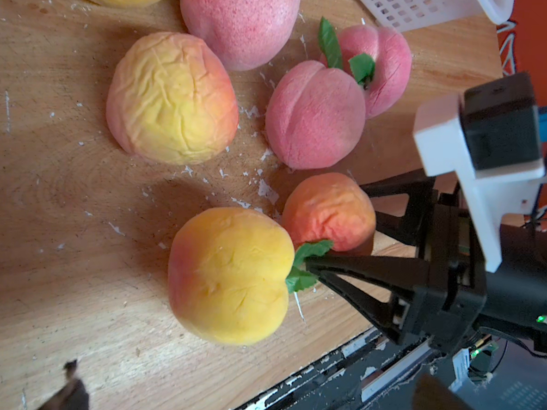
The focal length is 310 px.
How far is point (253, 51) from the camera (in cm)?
20.0
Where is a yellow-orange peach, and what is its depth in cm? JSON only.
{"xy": [329, 211], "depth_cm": 20.5}
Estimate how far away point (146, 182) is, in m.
0.206
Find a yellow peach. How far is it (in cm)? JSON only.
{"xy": [231, 260], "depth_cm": 16.0}
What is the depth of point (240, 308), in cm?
16.0
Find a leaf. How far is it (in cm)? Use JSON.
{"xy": [329, 46], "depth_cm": 23.0}
